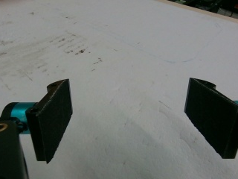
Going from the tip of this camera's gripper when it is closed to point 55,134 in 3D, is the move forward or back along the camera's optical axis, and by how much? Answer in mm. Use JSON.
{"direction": "back", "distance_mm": 37}

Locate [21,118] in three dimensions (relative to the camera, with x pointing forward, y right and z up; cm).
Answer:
(6.9, -4.3, -1.3)

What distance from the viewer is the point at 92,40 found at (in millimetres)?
240

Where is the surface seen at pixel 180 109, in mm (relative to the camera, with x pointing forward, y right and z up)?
(154, 57, -19)

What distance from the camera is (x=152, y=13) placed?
325mm

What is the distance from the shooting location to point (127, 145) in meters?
0.126

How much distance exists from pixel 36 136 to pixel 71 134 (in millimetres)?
70

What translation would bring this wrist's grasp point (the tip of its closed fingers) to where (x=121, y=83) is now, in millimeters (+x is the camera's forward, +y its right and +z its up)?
(63, -2, 12)

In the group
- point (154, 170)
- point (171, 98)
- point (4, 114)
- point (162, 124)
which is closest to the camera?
point (4, 114)

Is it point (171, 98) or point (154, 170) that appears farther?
point (171, 98)

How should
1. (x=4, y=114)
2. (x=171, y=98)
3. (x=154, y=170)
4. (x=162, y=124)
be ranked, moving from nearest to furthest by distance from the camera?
(x=4, y=114) → (x=154, y=170) → (x=162, y=124) → (x=171, y=98)

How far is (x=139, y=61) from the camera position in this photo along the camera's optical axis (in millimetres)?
206

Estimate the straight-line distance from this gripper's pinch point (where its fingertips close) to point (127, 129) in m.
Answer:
0.036

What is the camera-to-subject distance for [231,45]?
0.800ft

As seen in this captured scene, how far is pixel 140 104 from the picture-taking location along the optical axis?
156 millimetres

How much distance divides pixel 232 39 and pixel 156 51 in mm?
134

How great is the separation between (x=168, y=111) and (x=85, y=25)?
0.683 feet

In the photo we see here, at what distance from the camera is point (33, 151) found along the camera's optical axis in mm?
117

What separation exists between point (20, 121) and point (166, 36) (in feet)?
0.797

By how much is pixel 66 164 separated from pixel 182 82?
0.141 metres

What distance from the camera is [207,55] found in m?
0.222

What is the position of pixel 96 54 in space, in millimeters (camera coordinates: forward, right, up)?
(215, -30, 47)

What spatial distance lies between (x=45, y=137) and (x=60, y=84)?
32mm

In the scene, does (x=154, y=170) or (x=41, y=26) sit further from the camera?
(x=41, y=26)

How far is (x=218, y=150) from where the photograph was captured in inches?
3.00

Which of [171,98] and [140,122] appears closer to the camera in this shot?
[140,122]

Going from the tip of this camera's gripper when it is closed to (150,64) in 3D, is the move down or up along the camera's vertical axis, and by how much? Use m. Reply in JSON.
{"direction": "up", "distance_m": 0.037}
